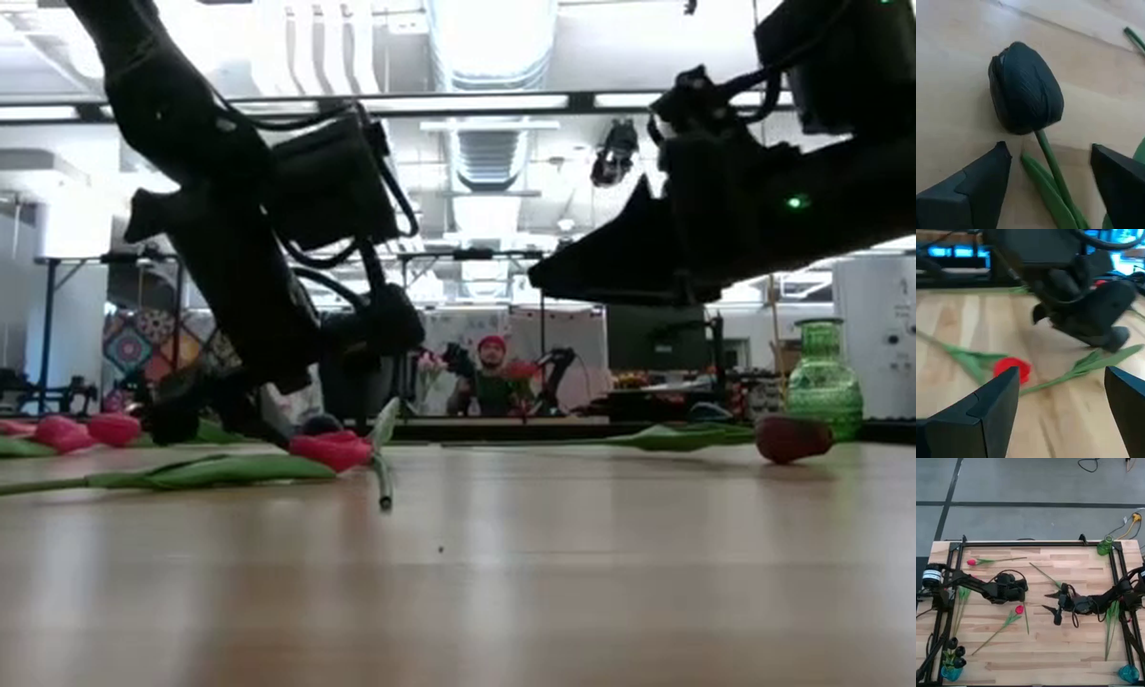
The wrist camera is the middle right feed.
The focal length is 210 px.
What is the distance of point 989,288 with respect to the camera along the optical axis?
556 mm

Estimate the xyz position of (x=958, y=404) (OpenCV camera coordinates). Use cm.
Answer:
(-2.2, 1.9, 6.7)

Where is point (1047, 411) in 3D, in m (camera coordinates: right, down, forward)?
(0.019, 0.074, 0.225)

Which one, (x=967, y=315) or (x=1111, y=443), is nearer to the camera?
(x=1111, y=443)

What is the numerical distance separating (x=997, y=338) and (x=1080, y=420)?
198mm

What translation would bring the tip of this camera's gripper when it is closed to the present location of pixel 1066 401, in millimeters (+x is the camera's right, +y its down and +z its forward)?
(23, 49, 128)

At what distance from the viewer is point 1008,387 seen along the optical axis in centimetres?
8.2

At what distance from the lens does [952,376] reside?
0.892 ft

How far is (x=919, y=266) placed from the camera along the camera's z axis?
49.3 cm

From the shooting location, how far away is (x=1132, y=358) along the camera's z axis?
1.031ft

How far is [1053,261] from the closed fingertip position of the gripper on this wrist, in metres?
0.113

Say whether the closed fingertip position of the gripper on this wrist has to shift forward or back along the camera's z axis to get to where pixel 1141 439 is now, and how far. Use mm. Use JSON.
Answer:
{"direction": "back", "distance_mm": 36}

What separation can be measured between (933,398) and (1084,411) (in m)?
0.168

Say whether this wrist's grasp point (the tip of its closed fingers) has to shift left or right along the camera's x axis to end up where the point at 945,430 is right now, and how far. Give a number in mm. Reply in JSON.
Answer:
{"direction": "left", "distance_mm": 36}

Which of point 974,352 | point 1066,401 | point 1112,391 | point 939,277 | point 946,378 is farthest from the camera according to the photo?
point 939,277

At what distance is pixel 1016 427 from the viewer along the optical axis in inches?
8.20

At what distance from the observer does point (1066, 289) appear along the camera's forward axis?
24.3 cm

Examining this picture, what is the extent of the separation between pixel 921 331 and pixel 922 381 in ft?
0.445

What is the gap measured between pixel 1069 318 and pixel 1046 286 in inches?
1.88

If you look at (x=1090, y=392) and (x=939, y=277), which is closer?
(x=1090, y=392)

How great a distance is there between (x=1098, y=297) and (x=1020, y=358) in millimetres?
146

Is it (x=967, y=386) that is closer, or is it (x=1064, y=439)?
(x=1064, y=439)

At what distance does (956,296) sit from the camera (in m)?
0.527

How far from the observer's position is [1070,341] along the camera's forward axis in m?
0.350

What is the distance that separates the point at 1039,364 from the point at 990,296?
12.07 inches

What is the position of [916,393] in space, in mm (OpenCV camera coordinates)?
(-129, 57, 246)

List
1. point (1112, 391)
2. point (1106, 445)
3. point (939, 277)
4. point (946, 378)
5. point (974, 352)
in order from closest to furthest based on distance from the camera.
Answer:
point (1112, 391)
point (1106, 445)
point (946, 378)
point (974, 352)
point (939, 277)
